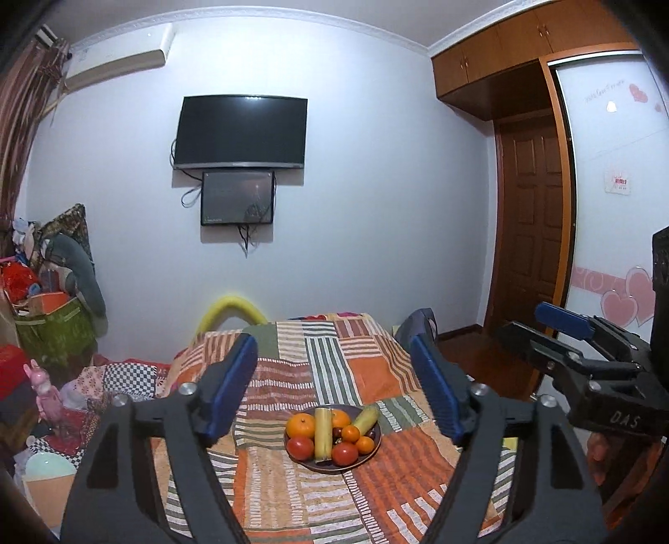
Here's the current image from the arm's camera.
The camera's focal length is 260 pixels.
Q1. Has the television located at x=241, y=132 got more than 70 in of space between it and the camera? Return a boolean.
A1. false

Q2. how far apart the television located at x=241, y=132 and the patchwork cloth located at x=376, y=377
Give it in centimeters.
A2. about 129.0 cm

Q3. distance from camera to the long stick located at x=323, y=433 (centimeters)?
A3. about 39.4 cm

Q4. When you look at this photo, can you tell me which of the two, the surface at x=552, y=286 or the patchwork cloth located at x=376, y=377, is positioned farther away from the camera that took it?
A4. the surface at x=552, y=286

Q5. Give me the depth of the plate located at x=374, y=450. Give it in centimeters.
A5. about 38.1 cm

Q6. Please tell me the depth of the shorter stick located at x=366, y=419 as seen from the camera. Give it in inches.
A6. about 17.4 in

